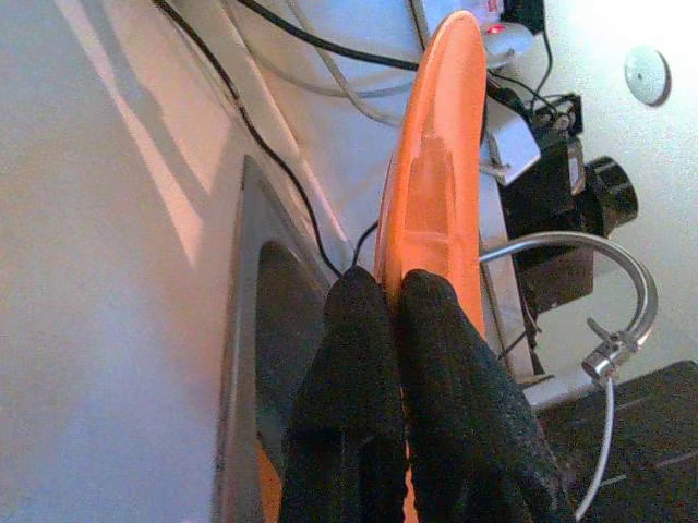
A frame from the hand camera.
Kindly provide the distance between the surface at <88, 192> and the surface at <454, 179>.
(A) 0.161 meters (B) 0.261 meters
(A)
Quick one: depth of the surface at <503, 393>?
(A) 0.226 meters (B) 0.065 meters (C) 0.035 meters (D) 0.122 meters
(B)
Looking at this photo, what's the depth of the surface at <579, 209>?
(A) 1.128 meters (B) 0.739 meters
(B)
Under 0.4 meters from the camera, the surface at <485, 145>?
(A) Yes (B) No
(B)
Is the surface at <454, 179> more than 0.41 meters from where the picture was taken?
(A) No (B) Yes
(A)
